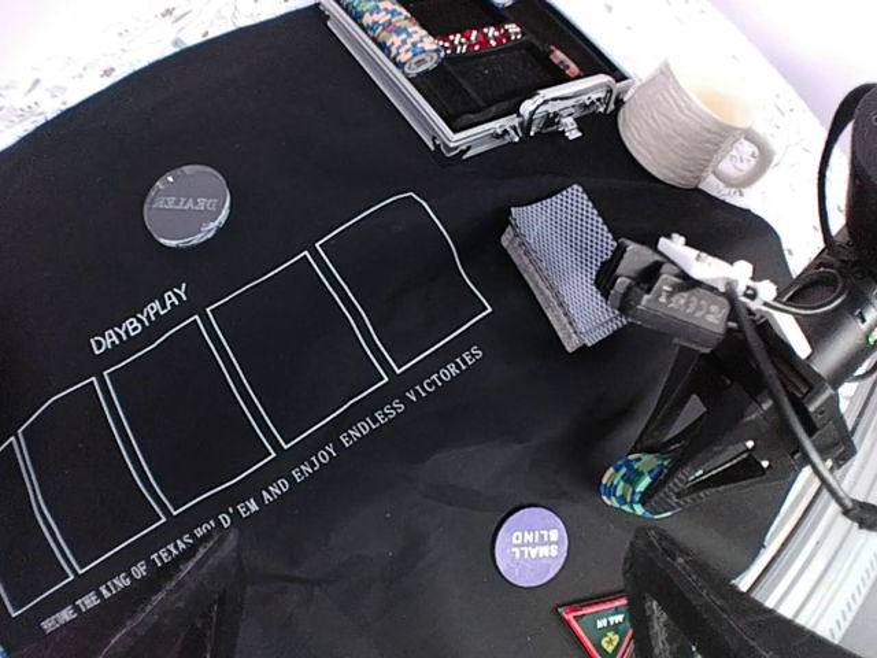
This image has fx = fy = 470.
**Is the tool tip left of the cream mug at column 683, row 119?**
Yes.

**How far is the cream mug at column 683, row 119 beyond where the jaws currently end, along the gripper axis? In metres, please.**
Roughly 0.272 m.

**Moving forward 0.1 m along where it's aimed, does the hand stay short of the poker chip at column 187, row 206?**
Yes.

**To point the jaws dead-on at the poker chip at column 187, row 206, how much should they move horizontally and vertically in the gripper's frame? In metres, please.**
0.161 m left and 0.040 m up.

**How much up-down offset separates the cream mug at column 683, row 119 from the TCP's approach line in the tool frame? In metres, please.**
0.098 m up.

